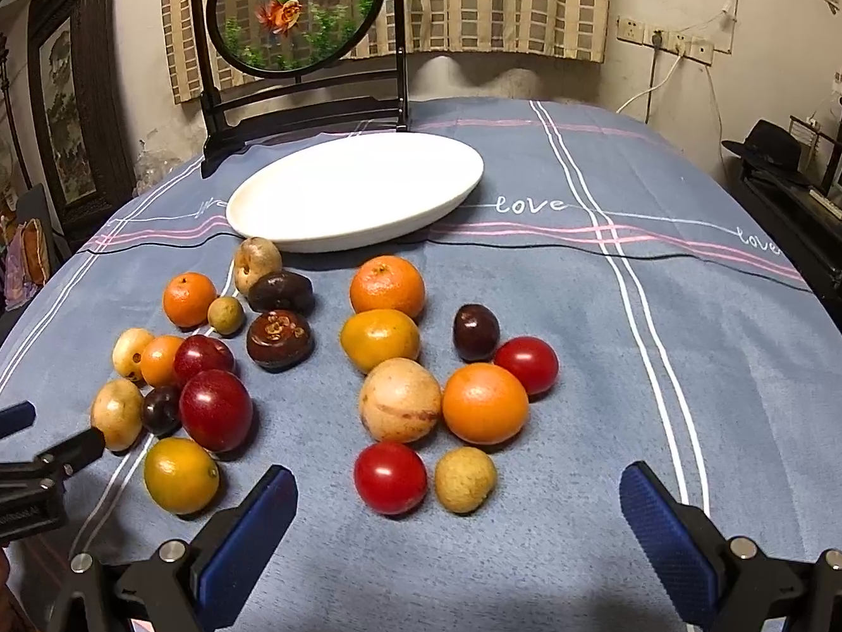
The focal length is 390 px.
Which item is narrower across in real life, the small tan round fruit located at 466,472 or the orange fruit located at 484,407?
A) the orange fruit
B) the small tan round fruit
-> B)
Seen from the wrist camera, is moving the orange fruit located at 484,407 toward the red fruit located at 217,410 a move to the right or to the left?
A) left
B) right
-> A)
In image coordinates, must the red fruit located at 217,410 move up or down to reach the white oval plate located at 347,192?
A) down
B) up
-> B)
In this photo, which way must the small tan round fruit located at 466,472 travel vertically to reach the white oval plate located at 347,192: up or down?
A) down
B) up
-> B)
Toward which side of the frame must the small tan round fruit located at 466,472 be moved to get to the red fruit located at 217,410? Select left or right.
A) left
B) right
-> A)
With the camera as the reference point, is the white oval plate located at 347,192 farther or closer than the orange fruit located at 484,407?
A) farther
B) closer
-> A)
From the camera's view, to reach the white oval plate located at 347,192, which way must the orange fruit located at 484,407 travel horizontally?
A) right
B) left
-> B)
